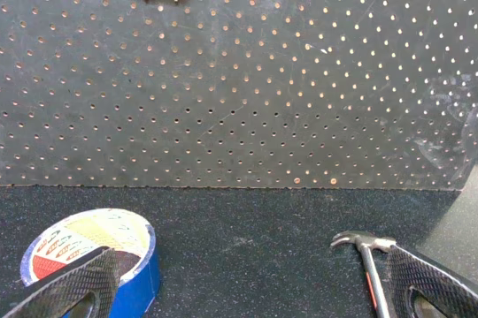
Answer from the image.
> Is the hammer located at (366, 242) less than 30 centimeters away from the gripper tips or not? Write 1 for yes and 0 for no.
1
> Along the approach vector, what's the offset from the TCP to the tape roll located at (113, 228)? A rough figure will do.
12 centimeters
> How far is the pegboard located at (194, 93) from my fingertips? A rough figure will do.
25 centimeters
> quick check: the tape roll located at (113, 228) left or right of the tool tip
left
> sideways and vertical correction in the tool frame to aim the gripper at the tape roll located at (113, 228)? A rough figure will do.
13 centimeters to the left, then 10 centimeters down
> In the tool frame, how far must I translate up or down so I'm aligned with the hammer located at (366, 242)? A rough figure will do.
15 centimeters down
